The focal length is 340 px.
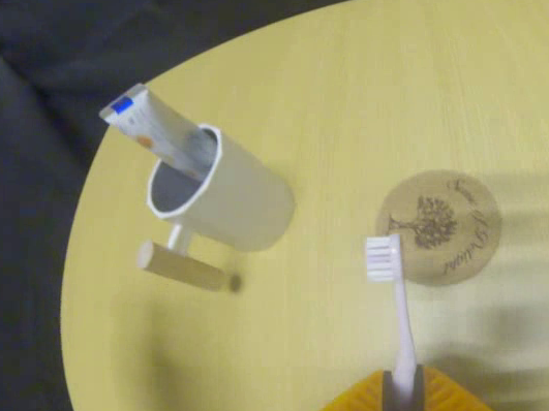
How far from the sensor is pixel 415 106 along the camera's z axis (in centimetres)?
30.5

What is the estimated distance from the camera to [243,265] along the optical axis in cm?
33.3

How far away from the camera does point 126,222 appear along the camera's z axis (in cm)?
52.6

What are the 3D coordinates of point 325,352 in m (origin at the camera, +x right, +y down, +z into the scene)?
(0.034, 0.130, 0.243)

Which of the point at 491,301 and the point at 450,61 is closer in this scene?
the point at 491,301

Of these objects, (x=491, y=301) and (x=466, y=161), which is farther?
(x=466, y=161)

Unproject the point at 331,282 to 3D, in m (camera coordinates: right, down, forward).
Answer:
(0.045, 0.070, 0.267)

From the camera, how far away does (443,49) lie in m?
0.328

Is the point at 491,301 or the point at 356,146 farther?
the point at 356,146

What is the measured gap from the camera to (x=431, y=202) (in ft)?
0.812

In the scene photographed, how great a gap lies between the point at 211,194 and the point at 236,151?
42 millimetres

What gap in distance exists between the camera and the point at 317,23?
490mm

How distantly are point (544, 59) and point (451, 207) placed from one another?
226 mm

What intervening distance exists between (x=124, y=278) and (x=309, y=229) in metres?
0.328

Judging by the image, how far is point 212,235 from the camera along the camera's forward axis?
0.890ft

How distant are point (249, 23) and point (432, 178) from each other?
520mm

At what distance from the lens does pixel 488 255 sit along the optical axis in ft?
0.660

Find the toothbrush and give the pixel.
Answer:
[400,319]
